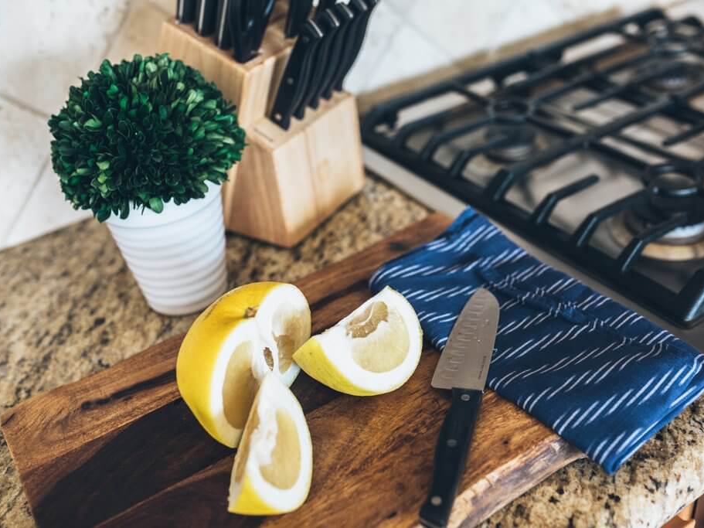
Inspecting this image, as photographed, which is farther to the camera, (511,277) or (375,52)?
(375,52)

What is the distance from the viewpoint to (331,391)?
1.92 feet

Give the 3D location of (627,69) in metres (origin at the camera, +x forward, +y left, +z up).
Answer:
(1.16, -0.49, 0.35)

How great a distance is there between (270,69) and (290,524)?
483mm

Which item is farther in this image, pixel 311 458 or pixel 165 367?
pixel 165 367

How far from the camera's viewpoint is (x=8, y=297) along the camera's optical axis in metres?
0.79

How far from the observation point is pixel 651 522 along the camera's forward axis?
51cm

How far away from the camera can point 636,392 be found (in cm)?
53

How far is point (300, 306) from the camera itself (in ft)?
1.97

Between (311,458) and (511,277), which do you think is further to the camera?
(511,277)

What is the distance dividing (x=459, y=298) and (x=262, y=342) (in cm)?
22

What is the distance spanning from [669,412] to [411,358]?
0.71 ft

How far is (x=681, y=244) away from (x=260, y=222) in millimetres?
499

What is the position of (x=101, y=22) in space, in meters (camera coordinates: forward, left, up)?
(0.80, 0.31, 0.30)

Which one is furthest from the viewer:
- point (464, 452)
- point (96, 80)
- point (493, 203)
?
point (493, 203)

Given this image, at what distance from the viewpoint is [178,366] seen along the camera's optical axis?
54 centimetres

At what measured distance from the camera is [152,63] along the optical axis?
64 cm

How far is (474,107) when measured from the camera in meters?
1.08

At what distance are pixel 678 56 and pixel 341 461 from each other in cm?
101

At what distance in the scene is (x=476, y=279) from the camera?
2.27ft

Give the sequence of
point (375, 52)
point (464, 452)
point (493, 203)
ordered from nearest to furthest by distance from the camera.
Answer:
point (464, 452), point (493, 203), point (375, 52)

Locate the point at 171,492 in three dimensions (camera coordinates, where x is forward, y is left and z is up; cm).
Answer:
(52, 14, -18)

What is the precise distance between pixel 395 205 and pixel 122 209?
1.29 feet
